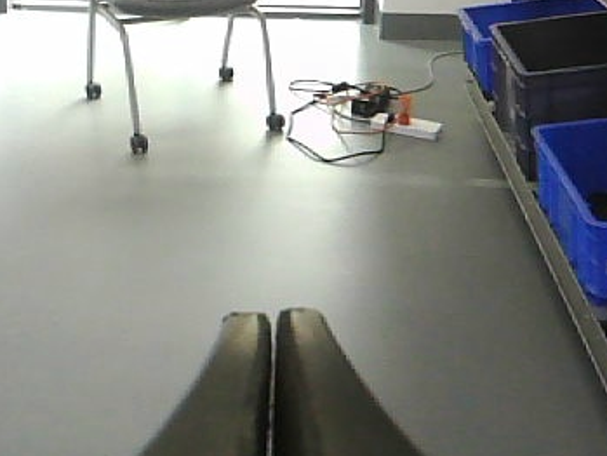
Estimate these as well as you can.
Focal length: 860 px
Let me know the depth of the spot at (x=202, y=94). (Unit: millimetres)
2955 mm or so.
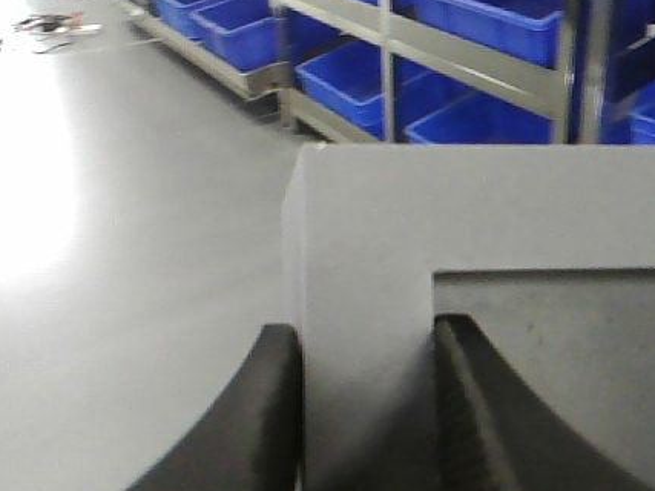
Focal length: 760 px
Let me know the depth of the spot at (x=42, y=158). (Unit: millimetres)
2706 mm or so.
